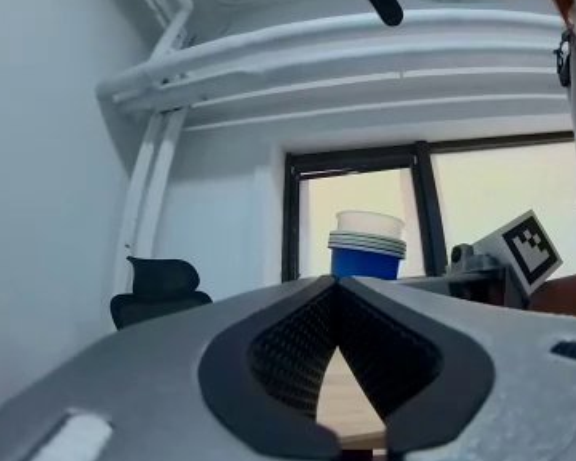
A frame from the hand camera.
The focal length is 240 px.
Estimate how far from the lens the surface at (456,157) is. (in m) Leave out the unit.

1.35

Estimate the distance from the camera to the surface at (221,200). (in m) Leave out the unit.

1.47

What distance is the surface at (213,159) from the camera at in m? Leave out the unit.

1.55

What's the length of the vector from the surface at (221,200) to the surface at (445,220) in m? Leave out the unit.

1.40

